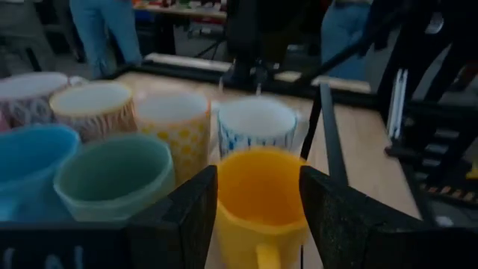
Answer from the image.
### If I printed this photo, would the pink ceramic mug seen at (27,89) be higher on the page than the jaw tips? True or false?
True.

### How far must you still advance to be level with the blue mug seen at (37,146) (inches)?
5.0 inches in the pointing direction.

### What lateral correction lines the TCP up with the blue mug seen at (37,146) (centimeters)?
Something like 21.7 centimeters left.

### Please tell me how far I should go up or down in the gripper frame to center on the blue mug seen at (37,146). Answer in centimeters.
Shift 3.7 centimeters down.

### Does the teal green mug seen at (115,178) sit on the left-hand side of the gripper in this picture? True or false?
true

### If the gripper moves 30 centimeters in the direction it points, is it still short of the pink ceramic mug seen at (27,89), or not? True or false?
false

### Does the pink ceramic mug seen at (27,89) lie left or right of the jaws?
Left for the pink ceramic mug seen at (27,89).

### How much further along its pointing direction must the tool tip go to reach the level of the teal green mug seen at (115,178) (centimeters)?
11.8 centimeters more.

